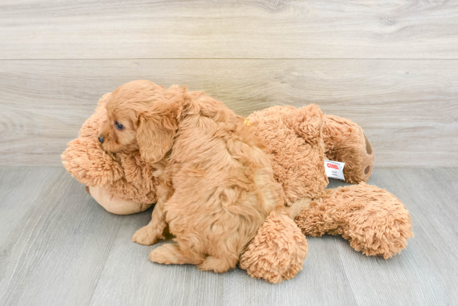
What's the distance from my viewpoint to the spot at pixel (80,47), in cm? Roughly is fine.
68 centimetres.
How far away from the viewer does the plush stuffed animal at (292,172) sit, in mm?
611 millimetres.
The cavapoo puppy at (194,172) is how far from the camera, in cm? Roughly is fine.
51 centimetres.
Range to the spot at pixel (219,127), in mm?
522 millimetres.
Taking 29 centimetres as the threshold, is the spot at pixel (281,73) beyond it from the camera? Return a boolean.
True
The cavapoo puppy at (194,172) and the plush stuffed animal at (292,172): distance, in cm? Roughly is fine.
16 centimetres.
